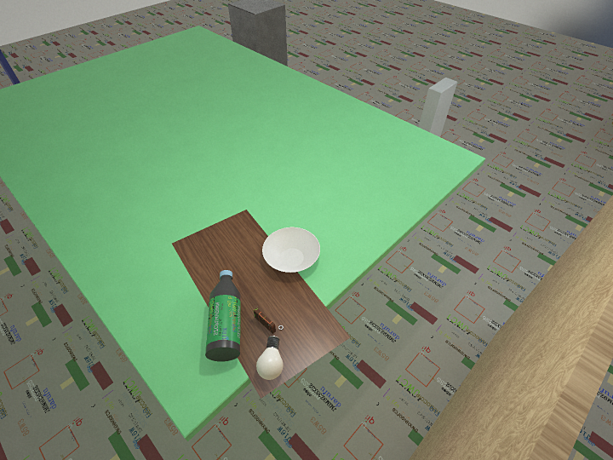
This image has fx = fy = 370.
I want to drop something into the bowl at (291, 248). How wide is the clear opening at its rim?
Roughly 6 inches.

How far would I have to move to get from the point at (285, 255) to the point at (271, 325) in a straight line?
Roughly 9 inches.

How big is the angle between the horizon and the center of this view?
Roughly 48°.

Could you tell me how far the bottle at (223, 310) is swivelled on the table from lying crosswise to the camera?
Roughly 84°.

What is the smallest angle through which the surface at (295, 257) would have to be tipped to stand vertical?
Roughly 90°.

